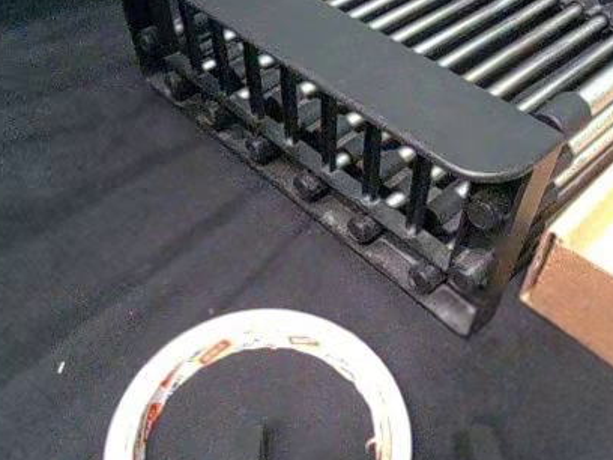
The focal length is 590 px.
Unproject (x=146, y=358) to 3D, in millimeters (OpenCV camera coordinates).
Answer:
(-56, 45, 208)

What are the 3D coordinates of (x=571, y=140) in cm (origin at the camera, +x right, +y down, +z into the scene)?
(8.2, -2.8, 18.0)

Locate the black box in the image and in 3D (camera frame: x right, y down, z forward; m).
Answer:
(340, 50), at (0.010, -0.051, 0.173)

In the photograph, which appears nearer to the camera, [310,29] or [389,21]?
[310,29]

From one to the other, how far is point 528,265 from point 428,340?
4.7cm

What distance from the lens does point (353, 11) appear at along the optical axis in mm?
333

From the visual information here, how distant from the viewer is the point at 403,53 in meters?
0.17

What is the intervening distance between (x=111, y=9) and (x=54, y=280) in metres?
0.21

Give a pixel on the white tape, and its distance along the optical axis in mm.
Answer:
(161, 403), 195 mm

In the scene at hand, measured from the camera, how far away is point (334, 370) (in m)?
0.20

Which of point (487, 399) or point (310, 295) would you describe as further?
point (310, 295)

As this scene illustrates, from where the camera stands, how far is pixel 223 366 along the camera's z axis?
20.5 centimetres

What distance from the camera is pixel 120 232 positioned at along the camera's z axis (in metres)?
0.25

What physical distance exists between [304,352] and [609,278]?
0.10 m

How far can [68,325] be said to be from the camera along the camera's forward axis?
21.9 centimetres

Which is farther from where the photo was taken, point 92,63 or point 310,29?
point 92,63

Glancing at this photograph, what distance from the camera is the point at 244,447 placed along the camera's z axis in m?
0.17

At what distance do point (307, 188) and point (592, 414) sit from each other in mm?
135

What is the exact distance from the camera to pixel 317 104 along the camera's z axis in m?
0.28
